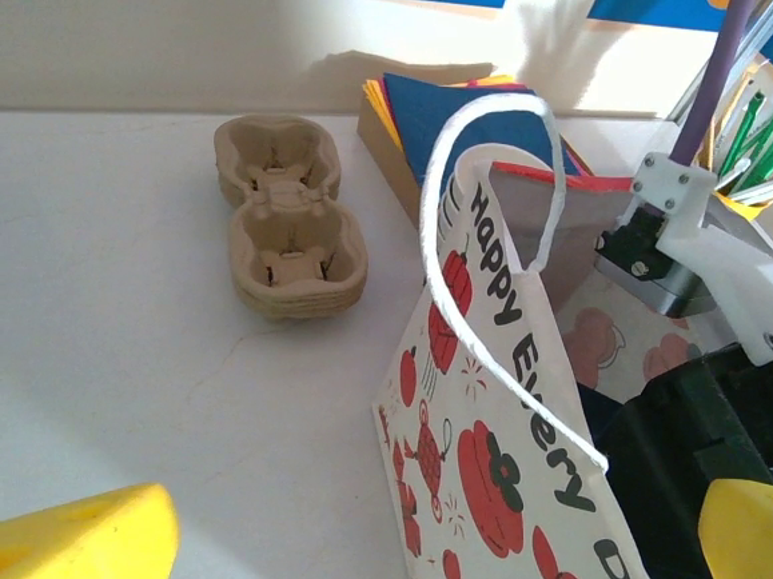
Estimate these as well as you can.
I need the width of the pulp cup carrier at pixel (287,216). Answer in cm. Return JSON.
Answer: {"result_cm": 9.3}
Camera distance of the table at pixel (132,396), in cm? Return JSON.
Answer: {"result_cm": 38.4}
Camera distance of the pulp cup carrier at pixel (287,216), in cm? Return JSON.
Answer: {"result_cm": 43.8}
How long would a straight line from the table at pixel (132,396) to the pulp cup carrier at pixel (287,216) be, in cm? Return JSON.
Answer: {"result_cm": 18.2}
